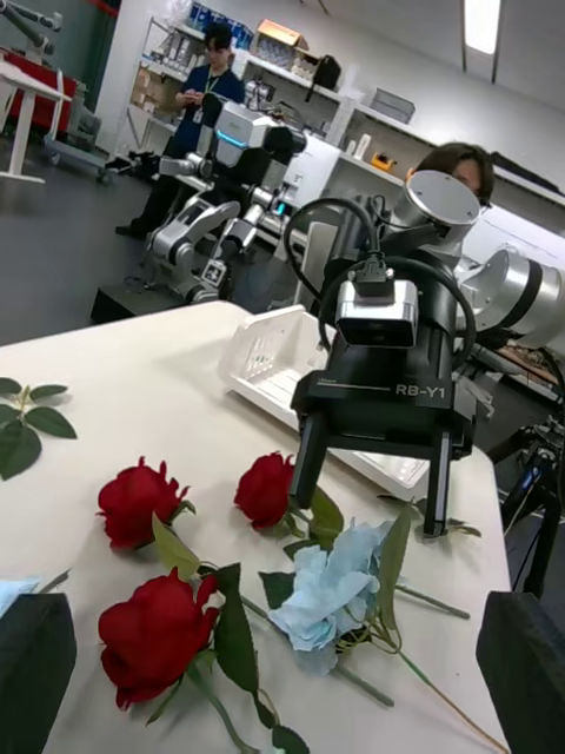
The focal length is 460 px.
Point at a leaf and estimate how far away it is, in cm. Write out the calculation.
Pixel: (44, 420)
Edges: (27, 412), (74, 430)
Span in the image = sqrt((74 - 27)**2 + (430 - 412)**2) = 50 px
Physical span ~ 5.2 cm
Depth = focal length * physical span / span in the image = 460 * 5.2 / 50 = 47.8 cm
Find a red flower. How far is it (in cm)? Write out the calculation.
Pixel: (146, 645)
Edges: (133, 594), (185, 670)
Span in the image = sqrt((185 - 133)**2 + (670 - 594)**2) = 92 px
Physical span ~ 6.0 cm
Depth = focal length * physical span / span in the image = 460 * 6.0 / 92 = 30.0 cm
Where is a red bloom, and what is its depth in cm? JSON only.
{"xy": [128, 507], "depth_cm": 38.7}
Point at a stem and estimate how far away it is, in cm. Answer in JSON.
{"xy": [412, 666], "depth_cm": 42.8}
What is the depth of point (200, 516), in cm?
48.8
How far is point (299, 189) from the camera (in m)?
2.924
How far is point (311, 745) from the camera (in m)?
0.338
